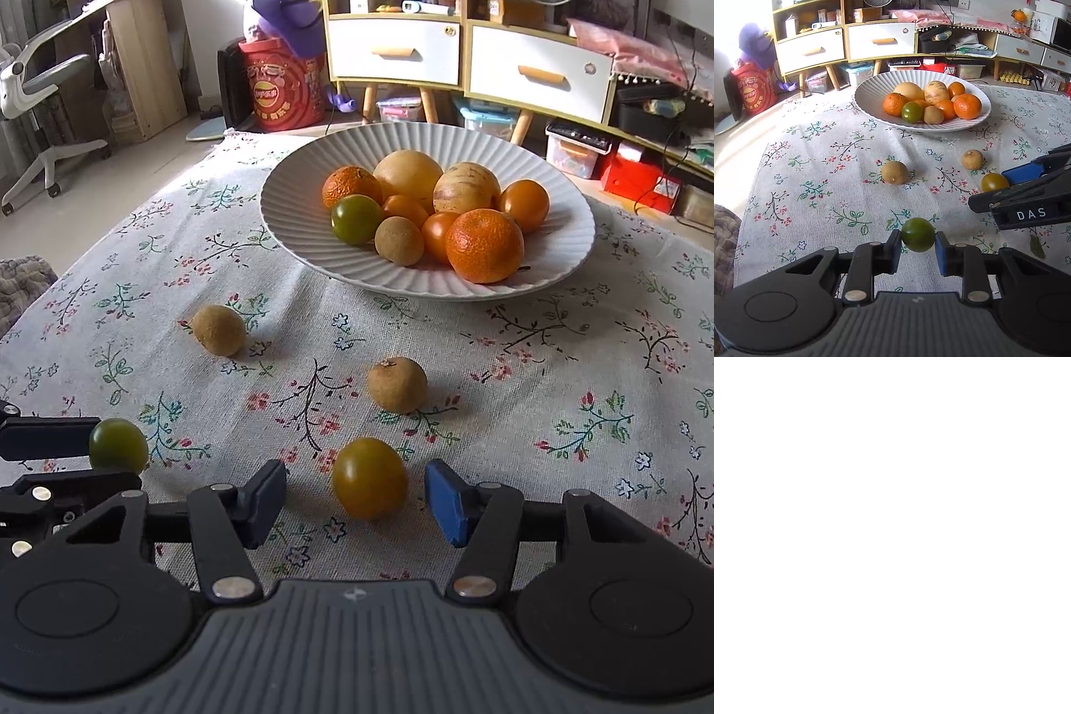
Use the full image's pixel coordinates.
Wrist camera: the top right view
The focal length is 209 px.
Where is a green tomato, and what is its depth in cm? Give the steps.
Position in the image: (918, 238)
Opposite edges: (918, 217), (918, 252)
Size in the image = 252 - 217 = 35 px
Actual size ≈ 2.6 cm
Depth = focal length * actual size / size in the image = 209 * 2.6 / 35 = 15.5 cm
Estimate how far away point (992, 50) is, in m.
1.064
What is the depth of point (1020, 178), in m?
0.203
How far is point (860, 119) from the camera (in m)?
0.291
